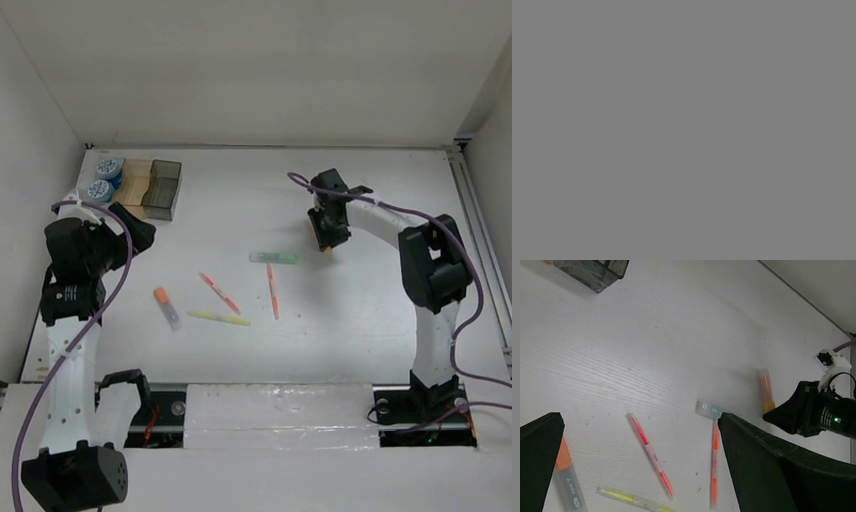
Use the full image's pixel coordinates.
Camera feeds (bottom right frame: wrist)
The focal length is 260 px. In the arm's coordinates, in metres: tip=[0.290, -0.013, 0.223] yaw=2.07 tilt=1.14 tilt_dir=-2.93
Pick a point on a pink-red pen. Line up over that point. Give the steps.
Pink-red pen: pixel (650, 455)
Going straight down, the gripper lands at: (556, 427)
Gap right in the image ≈ 0.137 m
Gap up in the image ≈ -0.038 m
Image right, in the arm's axes = (cos(yaw), sin(yaw)) = (cos(2.07), sin(2.07)) = (-0.479, 0.878)
Image up, in the arm's axes = (-sin(yaw), cos(yaw)) = (-0.878, -0.479)
Move = gap right × image right + gap up × image up = 0.137 × (-0.479, 0.878) + (-0.038) × (-0.878, -0.479) = (-0.032, 0.138) m
New position = tip + move = (0.290, -0.013) + (-0.032, 0.138) = (0.258, 0.125) m
Distance to move = √((-0.032)² + 0.138²) = 0.142 m
Lined up already (within 0.02 m)? 0.142 ≥ 0.02, so no
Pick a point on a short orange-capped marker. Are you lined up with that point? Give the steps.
Short orange-capped marker: pixel (568, 483)
Going straight down, the gripper lands at: (556, 427)
Gap right in the image ≈ 0.015 m
Gap up in the image ≈ -0.068 m
Image right, in the arm's axes = (cos(yaw), sin(yaw)) = (cos(2.07), sin(2.07)) = (-0.479, 0.878)
Image up, in the arm's axes = (-sin(yaw), cos(yaw)) = (-0.878, -0.479)
Move = gap right × image right + gap up × image up = 0.015 × (-0.479, 0.878) + (-0.068) × (-0.878, -0.479) = (0.053, 0.046) m
New position = tip + move = (0.290, -0.013) + (0.053, 0.046) = (0.343, 0.033) m
Distance to move = √(0.053² + 0.046²) = 0.070 m
Lined up (within 0.02 m)? 0.070 ≥ 0.02, so no
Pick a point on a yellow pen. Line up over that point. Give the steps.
Yellow pen: pixel (639, 503)
Going straight down, the gripper lands at: (556, 427)
Gap right in the image ≈ 0.122 m
Gap up in the image ≈ -0.106 m
Image right, in the arm's axes = (cos(yaw), sin(yaw)) = (cos(2.07), sin(2.07)) = (-0.479, 0.878)
Image up, in the arm's axes = (-sin(yaw), cos(yaw)) = (-0.878, -0.479)
Move = gap right × image right + gap up × image up = 0.122 × (-0.479, 0.878) + (-0.106) × (-0.878, -0.479) = (0.035, 0.158) m
New position = tip + move = (0.290, -0.013) + (0.035, 0.158) = (0.325, 0.145) m
Distance to move = √(0.035² + 0.158²) = 0.162 m
Lined up already (within 0.02 m)? 0.162 ≥ 0.02, so no
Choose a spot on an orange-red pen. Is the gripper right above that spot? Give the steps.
Orange-red pen: pixel (713, 466)
Going straight down, the gripper lands at: (556, 427)
Gap right in the image ≈ 0.269 m
Gap up in the image ≈ -0.065 m
Image right, in the arm's axes = (cos(yaw), sin(yaw)) = (cos(2.07), sin(2.07)) = (-0.479, 0.878)
Image up, in the arm's axes = (-sin(yaw), cos(yaw)) = (-0.878, -0.479)
Move = gap right × image right + gap up × image up = 0.269 × (-0.479, 0.878) + (-0.065) × (-0.878, -0.479) = (-0.072, 0.267) m
New position = tip + move = (0.290, -0.013) + (-0.072, 0.267) = (0.218, 0.254) m
Distance to move = √((-0.072)² + 0.267²) = 0.277 m
Lined up (within 0.02 m)? 0.277 ≥ 0.02, so no
